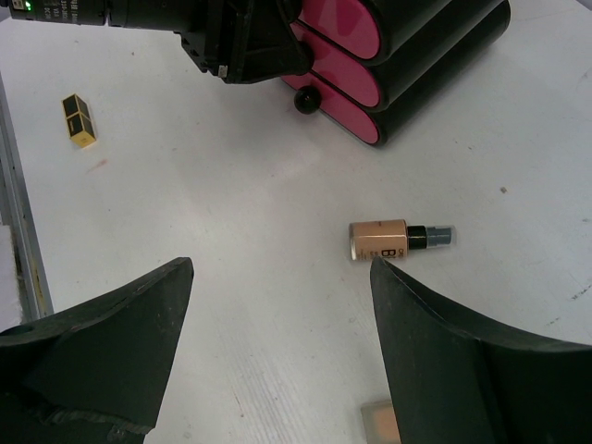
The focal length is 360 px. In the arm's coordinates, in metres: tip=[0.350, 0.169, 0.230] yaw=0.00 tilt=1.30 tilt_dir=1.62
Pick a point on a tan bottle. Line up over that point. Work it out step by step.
Tan bottle: at (379, 240)
Where the gripper would land: (328, 333)
Gap right in the picture: about 0.052 m
Gap up in the picture: about 0.075 m
Picture right, in the arm's axes = (cos(yaw), sin(yaw)) = (cos(0.00), sin(0.00)) = (1.000, 0.000)
Picture up, in the arm's axes = (-sin(yaw), cos(yaw)) = (0.000, 1.000)
Move = gap right * picture right + gap up * picture up = 0.052 * (1.000, 0.000) + 0.075 * (0.000, 1.000) = (0.052, 0.075) m
Target = tip + move = (0.350, 0.169) + (0.052, 0.075) = (0.402, 0.244) m
Distance to move = sqrt(0.052^2 + 0.075^2) = 0.091 m
Lined up before the move (within 0.02 m)? 0.091 >= 0.02, so no
